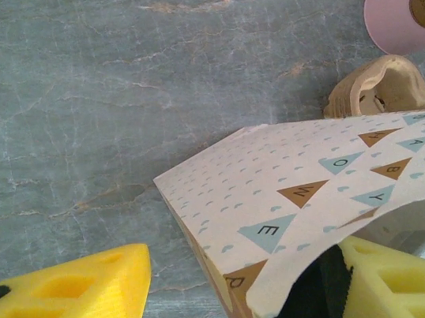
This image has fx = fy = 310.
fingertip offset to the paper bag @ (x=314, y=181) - 3.0 centimetres right; 0.5 centimetres up; 2.9 centimetres forward
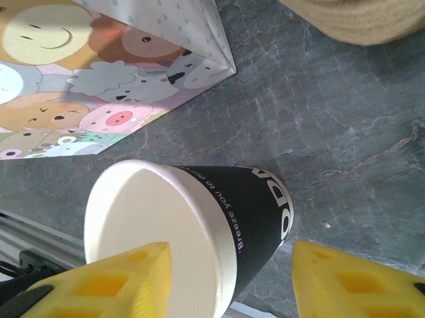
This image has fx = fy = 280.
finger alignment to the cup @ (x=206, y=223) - 0.9 centimetres left; 0.2 centimetres up
